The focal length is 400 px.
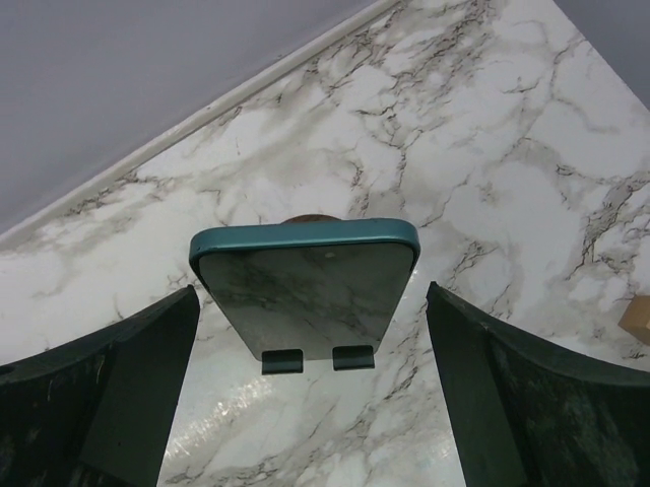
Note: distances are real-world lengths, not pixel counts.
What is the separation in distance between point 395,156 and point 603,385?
0.251 m

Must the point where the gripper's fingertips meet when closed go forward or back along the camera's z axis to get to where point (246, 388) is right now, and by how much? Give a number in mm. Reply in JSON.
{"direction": "forward", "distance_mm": 116}

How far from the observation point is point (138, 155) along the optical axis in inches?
11.52

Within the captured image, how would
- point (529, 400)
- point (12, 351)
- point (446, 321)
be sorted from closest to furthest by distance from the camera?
point (529, 400) → point (446, 321) → point (12, 351)

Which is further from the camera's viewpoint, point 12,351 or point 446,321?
point 12,351

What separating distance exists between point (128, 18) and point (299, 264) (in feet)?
0.589

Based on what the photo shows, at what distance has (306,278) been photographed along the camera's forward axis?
135mm

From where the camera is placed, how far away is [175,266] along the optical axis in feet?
0.914

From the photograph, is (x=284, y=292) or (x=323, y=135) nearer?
(x=284, y=292)

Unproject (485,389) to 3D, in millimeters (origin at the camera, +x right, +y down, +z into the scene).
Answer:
(37, 33, 92)

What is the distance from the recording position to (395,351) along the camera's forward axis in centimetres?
27.0

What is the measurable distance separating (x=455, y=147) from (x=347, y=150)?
3.15 inches

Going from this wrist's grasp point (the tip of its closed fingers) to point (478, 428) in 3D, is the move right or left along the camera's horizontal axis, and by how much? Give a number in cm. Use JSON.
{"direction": "right", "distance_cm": 4.3}

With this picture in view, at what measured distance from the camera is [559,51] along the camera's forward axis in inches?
12.14

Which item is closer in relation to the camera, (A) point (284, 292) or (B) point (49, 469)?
(B) point (49, 469)

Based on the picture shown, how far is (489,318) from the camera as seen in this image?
0.357 ft

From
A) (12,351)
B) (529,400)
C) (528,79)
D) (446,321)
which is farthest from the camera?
(528,79)

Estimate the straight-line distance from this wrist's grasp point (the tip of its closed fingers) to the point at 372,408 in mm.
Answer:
149

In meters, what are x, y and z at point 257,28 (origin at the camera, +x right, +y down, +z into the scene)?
(-0.048, -0.150, 0.273)

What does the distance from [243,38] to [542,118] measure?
0.746 ft

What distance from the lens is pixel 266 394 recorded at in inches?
10.42

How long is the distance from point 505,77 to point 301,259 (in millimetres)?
268

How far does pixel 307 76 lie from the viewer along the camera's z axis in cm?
30.4

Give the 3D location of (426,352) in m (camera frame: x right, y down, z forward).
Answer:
(0.067, 0.073, 0.270)

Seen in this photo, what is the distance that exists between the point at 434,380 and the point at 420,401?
0.016 meters

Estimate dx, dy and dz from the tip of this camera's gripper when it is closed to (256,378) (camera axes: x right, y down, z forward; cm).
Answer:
(-4.2, 7.0, 11.7)

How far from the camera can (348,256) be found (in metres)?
0.122
